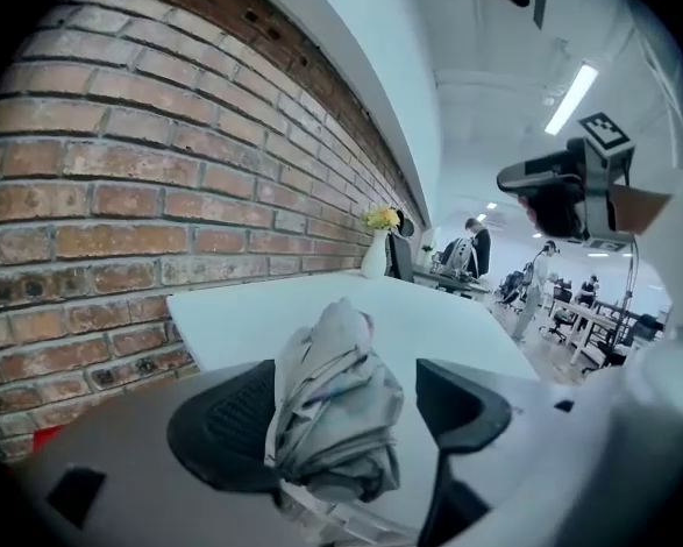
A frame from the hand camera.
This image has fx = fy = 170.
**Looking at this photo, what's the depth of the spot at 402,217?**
~948 millimeters

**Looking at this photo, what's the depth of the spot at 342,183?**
~630 millimeters

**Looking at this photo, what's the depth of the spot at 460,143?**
~2567 millimeters

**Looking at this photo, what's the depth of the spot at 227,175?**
~295 millimeters

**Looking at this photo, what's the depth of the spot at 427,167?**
~1346 millimeters

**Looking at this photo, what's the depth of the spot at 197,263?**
~290 millimeters

